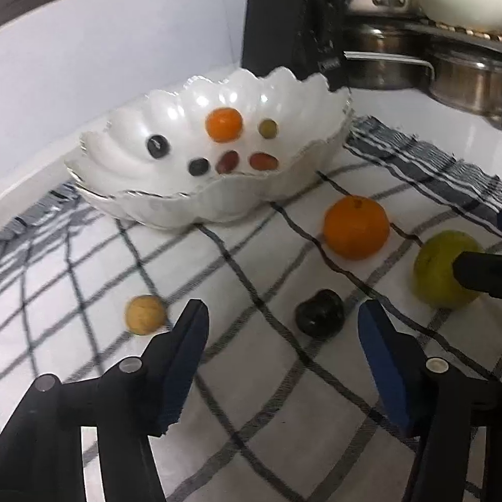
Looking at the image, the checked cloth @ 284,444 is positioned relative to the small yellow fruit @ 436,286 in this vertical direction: down.
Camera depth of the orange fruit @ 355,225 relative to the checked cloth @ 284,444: farther.
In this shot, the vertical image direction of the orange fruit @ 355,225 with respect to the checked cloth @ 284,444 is up.
